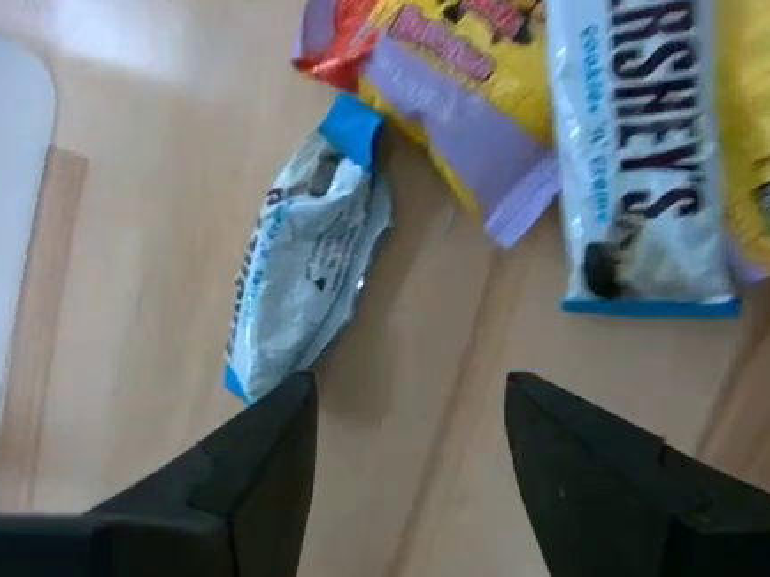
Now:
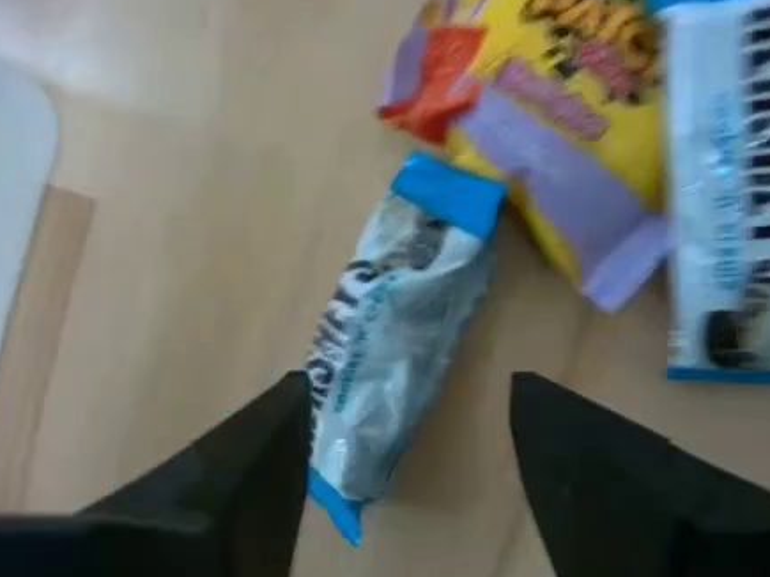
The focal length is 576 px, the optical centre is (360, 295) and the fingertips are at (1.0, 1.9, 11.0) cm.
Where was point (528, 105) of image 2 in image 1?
[420, 50]
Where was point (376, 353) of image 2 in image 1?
[276, 268]
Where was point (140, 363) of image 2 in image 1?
[127, 302]
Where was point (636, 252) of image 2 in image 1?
[532, 189]
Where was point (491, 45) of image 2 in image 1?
out of view
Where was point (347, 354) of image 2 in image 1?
[253, 271]
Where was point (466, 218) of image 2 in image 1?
[357, 152]
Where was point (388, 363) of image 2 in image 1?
[287, 278]
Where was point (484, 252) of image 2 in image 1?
[372, 181]
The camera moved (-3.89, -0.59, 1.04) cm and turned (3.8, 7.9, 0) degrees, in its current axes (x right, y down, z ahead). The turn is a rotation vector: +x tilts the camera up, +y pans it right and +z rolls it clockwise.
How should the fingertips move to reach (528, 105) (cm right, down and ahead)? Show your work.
Same point in image 1: (420, 50)
Lens distortion: small
Corrected for the turn = (420, 50) rotated by (-3.8, -7.9, 0) degrees = (340, 95)
Parallax in x = 340 - 528 = -188 px
Pixels from centre = 340 - 360 = -20 px
Depth = (focal length * move right - pixels from centre * move ahead) / parallax = (576 * (-3.89) - (-20) * 1.04) / (-188) = (-2240.64 - (-20.8)) / (-188) = -2219.84 / (-188) = 11.8 cm
Right of the camera = (x - centre x) * depth / focal length = (528 - 360) * 11.8 / 576 = 3.4 cm
Down from the camera = (y - centre y) * depth / focal length = (105 - 295) * 11.8 / 576 = -3.9 cm
From the fingertips = (right, down, depth) - fingertips = (3.4, -3.9, 11.8) - (1.0, 1.9, 11.0) = (2.4, -5.8, 0.8) cm
Between the fingers? no
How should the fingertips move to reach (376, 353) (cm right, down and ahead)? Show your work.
Same point in image 1: (276, 268)
Lens distortion: small
Corrected for the turn = (276, 268) rotated by (-3.8, -7.9, 0) degrees = (193, 306)
Parallax in x = 193 - 376 = -183 px
Pixels from centre = 193 - 360 = -167 px
Depth = (focal length * move right - pixels from centre * move ahead) / parallax = (576 * (-3.89) - (-167) * 1.04) / (-183) = (-2240.64 - (-173.68)) / (-183) = -2066.96 / (-183) = 11.3 cm
Right of the camera = (x - centre x) * depth / focal length = (376 - 360) * 11.3 / 576 = 0.3 cm
Down from the camera = (y - centre y) * depth / focal length = (353 - 295) * 11.3 / 576 = 1.1 cm
From the fingertips = (right, down, depth) - fingertips = (0.3, 1.1, 11.3) - (1.0, 1.9, 11.0) = (-0.7, -0.8, 0.3) cm
Between the fingers? maybe
